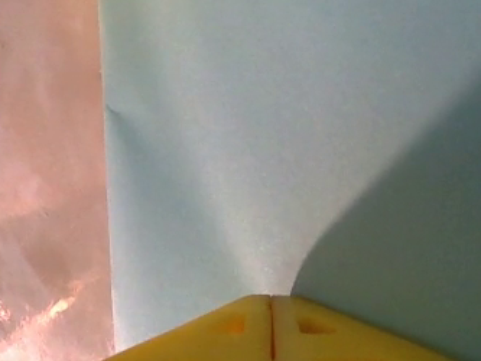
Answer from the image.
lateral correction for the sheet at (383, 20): Right: 1.3 centimeters.
